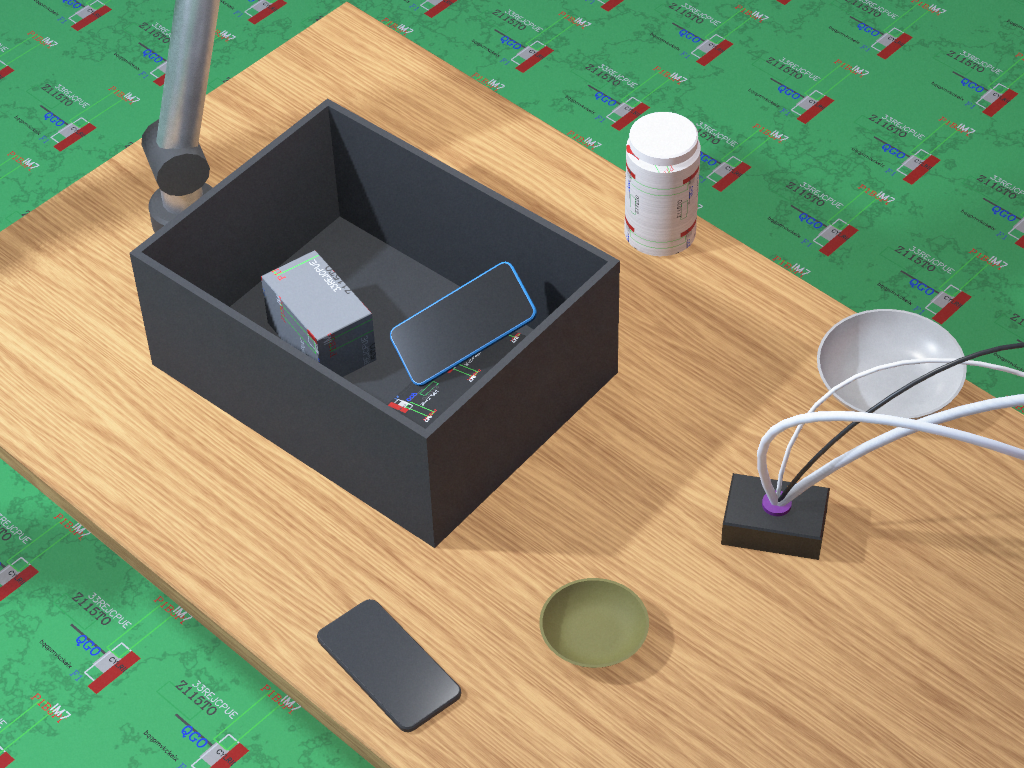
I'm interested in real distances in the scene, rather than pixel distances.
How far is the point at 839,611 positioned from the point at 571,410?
0.361 metres

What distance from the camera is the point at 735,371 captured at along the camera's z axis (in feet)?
8.072

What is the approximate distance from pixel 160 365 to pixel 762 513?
66.7cm

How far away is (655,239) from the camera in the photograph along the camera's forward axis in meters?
2.550

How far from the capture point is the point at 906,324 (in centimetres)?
246.6

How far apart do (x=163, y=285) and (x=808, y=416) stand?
68.0cm

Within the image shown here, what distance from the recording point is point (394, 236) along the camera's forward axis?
8.446 ft

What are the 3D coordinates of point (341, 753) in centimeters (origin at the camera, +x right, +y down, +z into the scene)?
(-22.0, 47.7, 298.1)

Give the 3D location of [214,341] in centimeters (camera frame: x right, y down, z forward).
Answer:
(-30.3, -4.3, 235.3)

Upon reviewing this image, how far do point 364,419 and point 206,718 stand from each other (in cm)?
91.3

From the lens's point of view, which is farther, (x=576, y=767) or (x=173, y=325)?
(x=173, y=325)

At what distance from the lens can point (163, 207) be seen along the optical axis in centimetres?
259.5

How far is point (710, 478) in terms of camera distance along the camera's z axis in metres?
2.364

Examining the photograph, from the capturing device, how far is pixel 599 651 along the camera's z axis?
7.283 ft

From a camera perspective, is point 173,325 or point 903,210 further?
point 903,210

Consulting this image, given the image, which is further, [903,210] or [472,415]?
[903,210]

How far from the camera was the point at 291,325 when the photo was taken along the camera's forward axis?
8.033 feet
